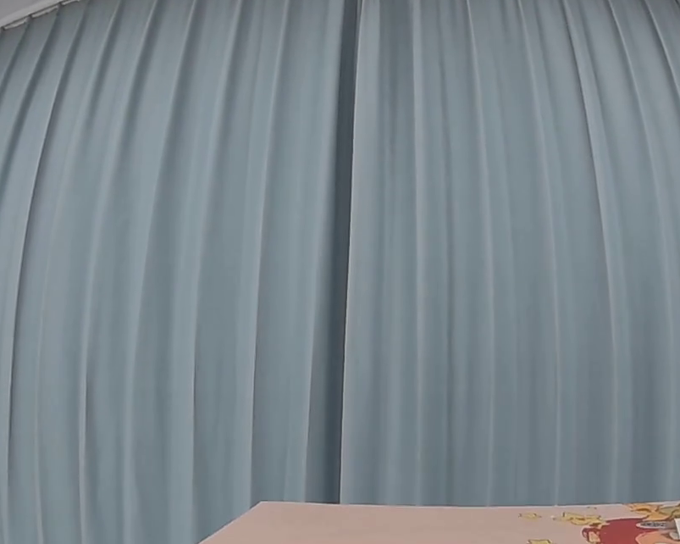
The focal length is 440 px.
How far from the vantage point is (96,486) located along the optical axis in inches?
49.10

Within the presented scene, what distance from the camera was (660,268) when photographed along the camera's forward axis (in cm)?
124.7

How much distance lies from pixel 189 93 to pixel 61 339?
0.992 metres

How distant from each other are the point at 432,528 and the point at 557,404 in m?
0.794

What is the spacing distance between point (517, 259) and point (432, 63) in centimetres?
77.3

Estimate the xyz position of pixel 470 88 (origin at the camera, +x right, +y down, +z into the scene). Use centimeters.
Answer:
(43.4, -65.1, 152.0)

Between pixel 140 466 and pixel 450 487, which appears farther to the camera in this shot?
pixel 140 466

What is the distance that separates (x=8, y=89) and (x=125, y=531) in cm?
202.4

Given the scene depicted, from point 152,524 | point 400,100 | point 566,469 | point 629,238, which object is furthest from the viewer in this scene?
point 400,100

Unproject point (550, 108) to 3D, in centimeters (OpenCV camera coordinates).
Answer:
(70.8, -60.0, 147.9)

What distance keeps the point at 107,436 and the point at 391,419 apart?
36.49 inches

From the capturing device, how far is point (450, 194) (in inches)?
55.03

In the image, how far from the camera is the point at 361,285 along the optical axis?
4.260ft

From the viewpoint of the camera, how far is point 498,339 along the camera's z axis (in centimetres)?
123.4

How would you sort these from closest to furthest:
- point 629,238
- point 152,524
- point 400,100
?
point 152,524 → point 629,238 → point 400,100

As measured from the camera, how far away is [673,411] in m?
1.094

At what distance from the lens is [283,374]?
1.255 meters

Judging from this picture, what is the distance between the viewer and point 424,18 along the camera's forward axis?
5.344 feet

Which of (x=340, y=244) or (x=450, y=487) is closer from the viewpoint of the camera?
(x=450, y=487)

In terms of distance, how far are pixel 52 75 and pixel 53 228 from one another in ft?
2.634

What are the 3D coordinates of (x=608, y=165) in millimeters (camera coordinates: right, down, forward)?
(879, -401, 1380)

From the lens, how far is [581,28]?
5.247 ft
